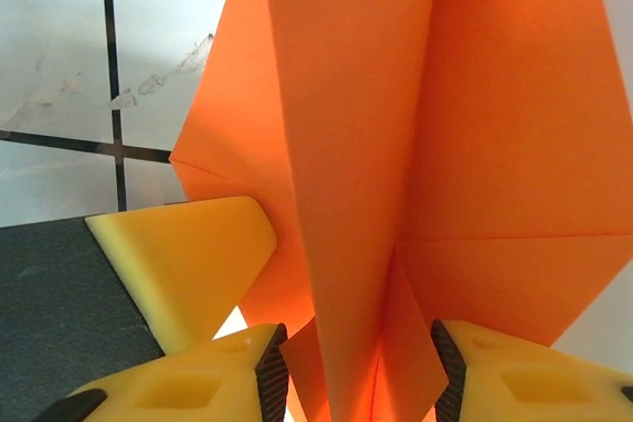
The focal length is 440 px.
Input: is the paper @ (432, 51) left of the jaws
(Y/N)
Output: N
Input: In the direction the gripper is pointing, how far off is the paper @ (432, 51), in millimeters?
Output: 27 millimetres
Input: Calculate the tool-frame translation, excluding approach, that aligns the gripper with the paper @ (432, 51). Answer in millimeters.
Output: right: 15 millimetres, up: 56 millimetres
